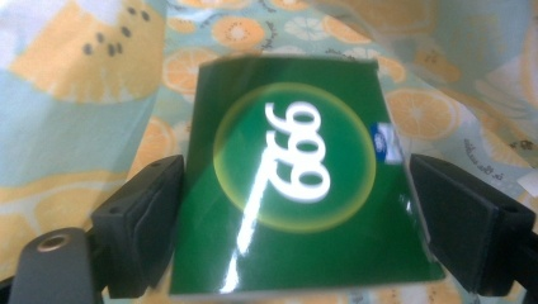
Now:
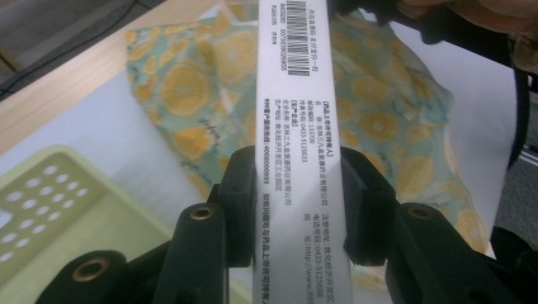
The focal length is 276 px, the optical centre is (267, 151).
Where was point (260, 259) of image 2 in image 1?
moved
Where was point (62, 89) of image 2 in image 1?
out of view
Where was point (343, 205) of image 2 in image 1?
moved
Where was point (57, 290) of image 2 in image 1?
on the gripper
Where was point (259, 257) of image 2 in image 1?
moved
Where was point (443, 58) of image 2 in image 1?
out of view
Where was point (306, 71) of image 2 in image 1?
out of view
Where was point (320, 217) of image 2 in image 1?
out of view
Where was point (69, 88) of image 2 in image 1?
out of view
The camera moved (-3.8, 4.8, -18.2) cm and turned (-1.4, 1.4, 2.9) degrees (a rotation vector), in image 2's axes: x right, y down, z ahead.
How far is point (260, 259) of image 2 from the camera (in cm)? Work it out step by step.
In image 1: it moved, so can't triangulate
Estimated depth: about 7.6 cm
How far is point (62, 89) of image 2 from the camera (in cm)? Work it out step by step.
In image 1: out of view, so can't triangulate
Estimated depth: about 38.7 cm
